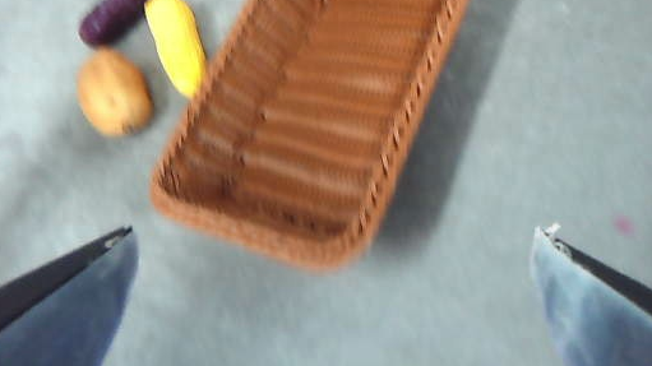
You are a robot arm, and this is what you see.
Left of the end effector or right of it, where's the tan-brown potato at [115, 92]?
left
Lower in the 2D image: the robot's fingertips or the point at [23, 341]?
the point at [23, 341]
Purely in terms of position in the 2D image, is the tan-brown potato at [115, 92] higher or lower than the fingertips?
higher
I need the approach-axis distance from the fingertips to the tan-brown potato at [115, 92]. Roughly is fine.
15 in
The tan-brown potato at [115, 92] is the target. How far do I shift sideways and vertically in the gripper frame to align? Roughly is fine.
left: 8 in / down: 3 in
